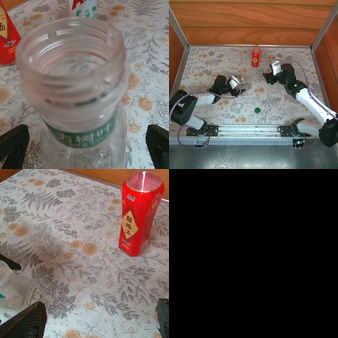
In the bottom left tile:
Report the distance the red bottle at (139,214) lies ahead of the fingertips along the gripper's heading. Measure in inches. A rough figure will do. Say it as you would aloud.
Eight inches.
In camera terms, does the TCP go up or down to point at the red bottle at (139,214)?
Up.
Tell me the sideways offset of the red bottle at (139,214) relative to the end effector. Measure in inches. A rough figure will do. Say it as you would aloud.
Three inches right.
